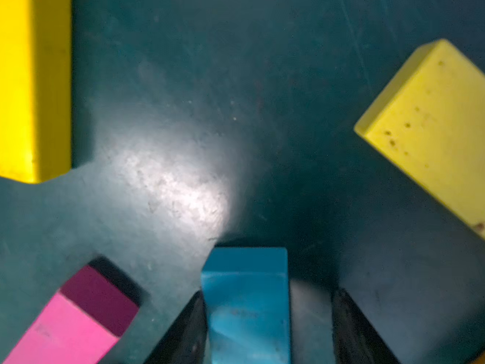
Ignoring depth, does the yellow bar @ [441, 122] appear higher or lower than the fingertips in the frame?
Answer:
Higher.
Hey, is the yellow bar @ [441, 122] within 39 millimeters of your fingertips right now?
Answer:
No.
